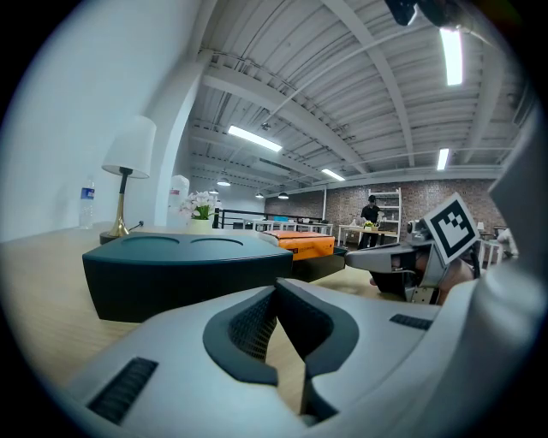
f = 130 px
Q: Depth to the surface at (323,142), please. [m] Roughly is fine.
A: 2.3 metres
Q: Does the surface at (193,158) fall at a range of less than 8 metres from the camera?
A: yep
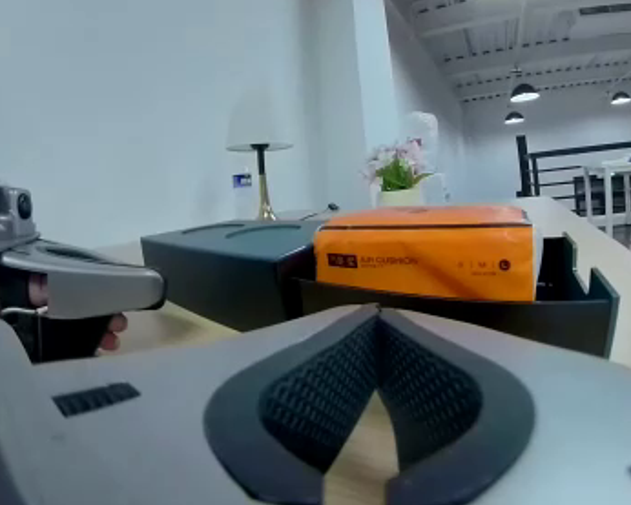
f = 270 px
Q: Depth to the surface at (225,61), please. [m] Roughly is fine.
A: 0.9 metres
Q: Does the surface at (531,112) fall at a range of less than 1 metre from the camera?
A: nope
